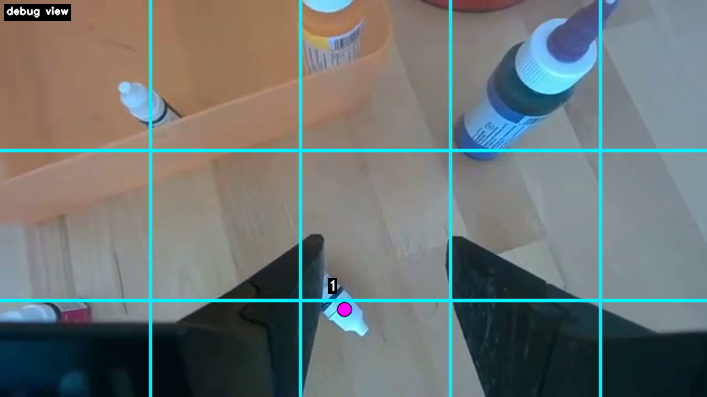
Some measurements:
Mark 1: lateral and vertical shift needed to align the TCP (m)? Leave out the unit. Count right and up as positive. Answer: [-0.016, -0.069]
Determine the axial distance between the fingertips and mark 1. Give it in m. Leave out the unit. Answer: 0.066
